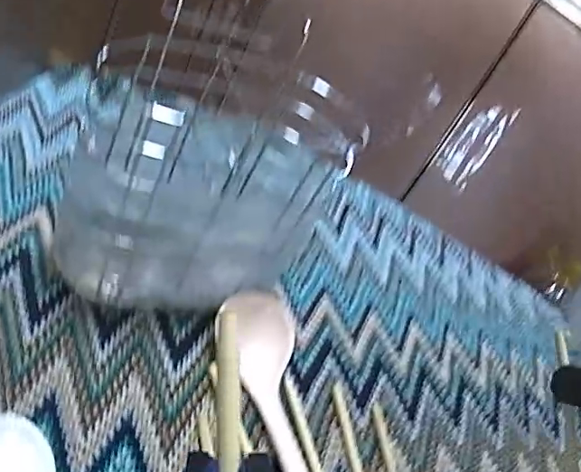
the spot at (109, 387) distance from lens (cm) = 26.4
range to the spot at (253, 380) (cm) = 30.2
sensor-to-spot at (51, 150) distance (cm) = 38.8
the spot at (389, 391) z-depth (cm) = 35.6
